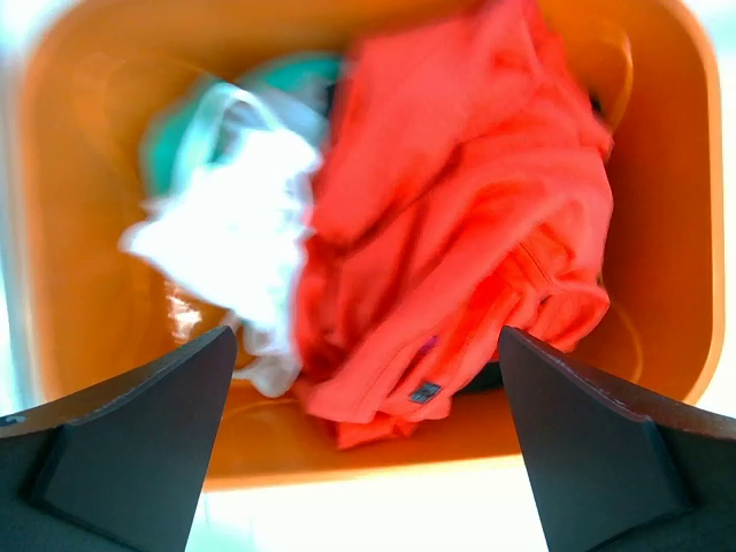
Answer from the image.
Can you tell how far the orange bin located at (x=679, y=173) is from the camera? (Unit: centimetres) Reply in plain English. About 26.7 cm.
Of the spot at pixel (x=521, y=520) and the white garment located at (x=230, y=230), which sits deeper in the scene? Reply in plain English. The spot at pixel (x=521, y=520) is further away.
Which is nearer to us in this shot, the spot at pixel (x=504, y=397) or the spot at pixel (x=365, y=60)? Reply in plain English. The spot at pixel (x=365, y=60) is nearer the lens.
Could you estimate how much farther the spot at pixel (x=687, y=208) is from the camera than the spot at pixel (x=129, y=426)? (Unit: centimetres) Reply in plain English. Something like 17.9 cm.
